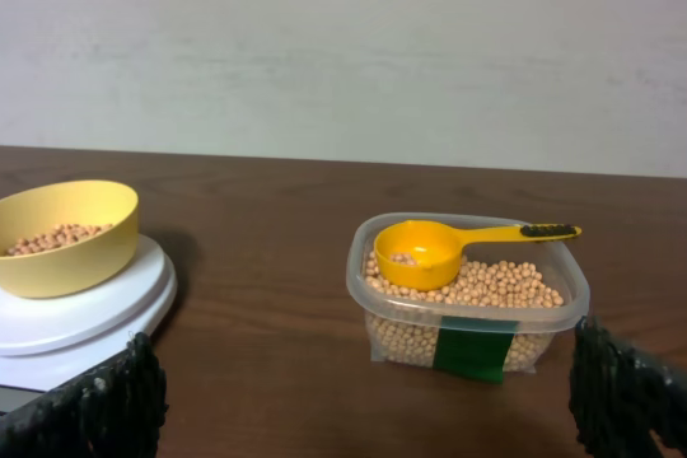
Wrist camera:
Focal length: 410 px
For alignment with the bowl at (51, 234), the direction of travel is left.
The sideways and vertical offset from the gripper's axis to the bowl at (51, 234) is 0.254 m left and 0.075 m down.
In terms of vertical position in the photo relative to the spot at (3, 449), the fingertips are further up.
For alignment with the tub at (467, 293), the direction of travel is right.
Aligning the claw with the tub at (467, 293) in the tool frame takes 0.076 m right and 0.090 m down.
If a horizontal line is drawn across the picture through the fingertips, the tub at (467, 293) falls above it.
